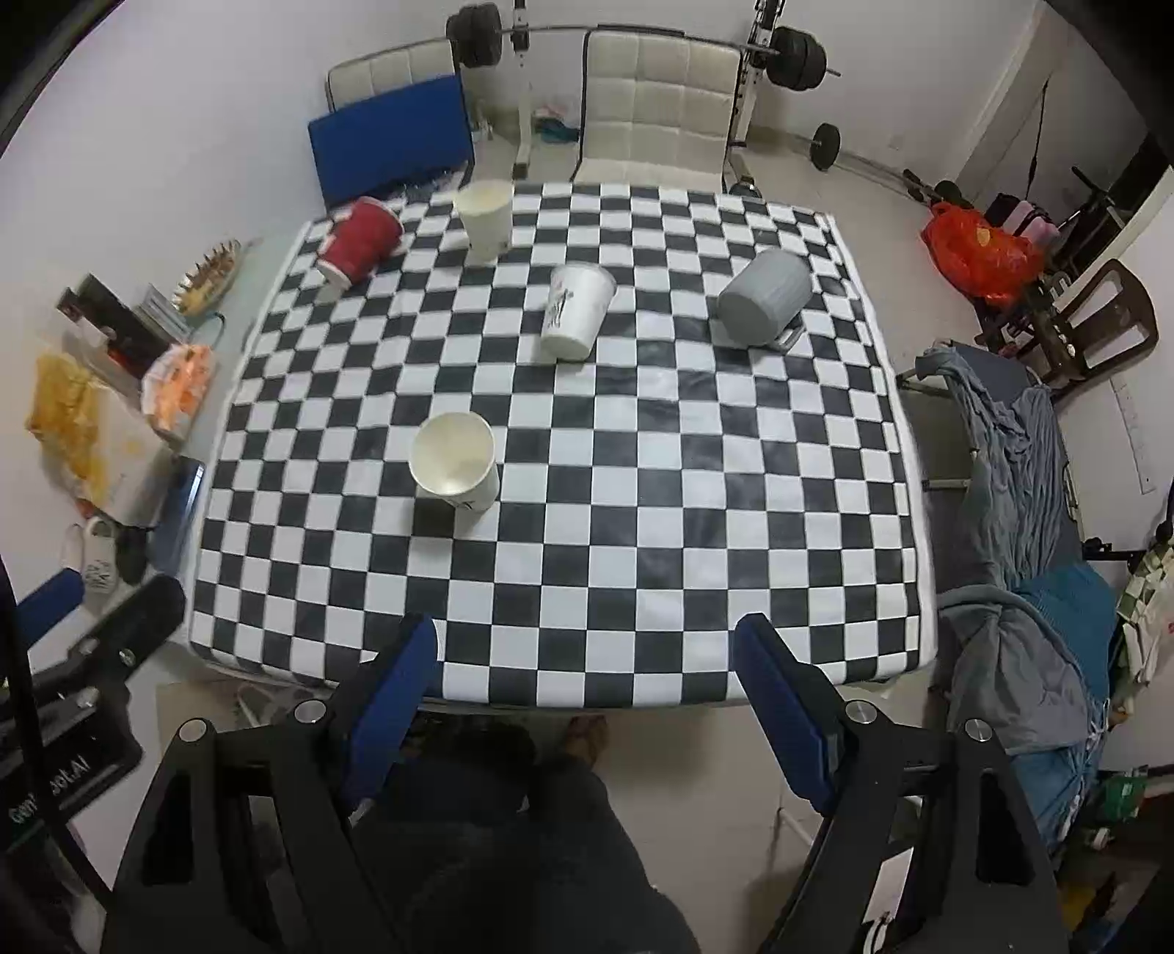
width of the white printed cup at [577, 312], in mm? Roughly 63 mm.
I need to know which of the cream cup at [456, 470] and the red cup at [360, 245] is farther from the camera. The red cup.
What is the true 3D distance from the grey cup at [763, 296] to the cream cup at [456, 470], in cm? Roughly 36.4 cm.
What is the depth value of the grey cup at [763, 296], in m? Roughly 0.431 m.
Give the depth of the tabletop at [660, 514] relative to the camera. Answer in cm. Roughly 43.8 cm.
